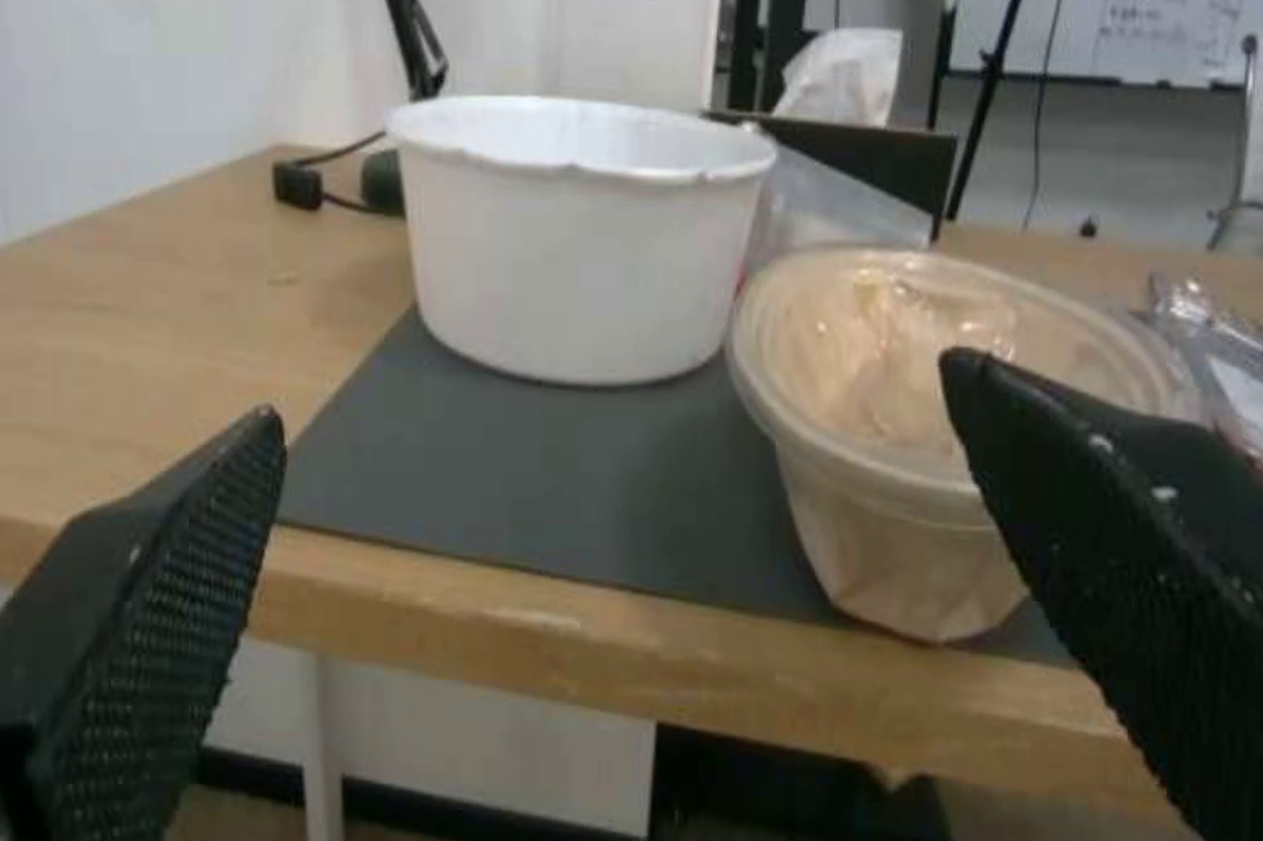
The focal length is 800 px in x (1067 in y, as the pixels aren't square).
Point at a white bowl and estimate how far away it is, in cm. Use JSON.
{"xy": [576, 227], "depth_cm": 38.4}
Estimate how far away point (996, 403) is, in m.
0.104
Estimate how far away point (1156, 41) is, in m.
2.328
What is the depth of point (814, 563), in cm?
28.0
